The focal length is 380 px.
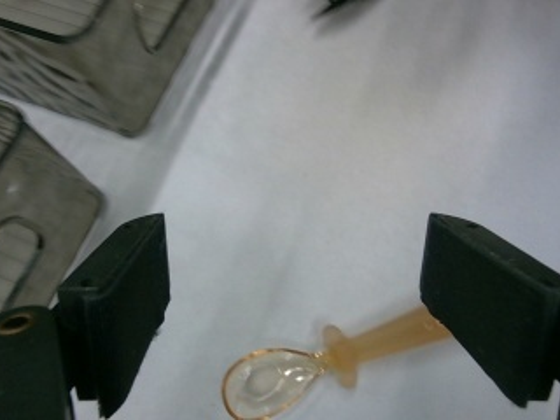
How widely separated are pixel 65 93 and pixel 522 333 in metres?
0.211

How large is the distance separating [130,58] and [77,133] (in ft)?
0.214

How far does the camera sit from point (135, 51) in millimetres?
181

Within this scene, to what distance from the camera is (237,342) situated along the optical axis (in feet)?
0.585

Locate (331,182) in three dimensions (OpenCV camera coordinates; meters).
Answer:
(0.028, -0.015, 0.206)

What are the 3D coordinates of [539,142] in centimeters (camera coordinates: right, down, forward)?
(14.4, -3.7, 21.5)

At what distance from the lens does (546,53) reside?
23.6 centimetres

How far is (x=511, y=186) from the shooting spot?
8.12 inches

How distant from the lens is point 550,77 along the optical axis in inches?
9.06

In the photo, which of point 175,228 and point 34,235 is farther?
point 175,228

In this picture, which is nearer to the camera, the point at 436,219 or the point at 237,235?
the point at 436,219

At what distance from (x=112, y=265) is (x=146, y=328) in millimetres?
17

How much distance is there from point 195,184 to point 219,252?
4.1 cm

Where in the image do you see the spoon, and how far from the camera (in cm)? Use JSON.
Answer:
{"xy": [314, 368], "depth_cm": 17.4}

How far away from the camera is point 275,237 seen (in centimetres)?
19.6

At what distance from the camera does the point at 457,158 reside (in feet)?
0.694

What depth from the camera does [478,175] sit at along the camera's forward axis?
208 mm

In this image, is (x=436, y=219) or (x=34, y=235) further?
(x=34, y=235)
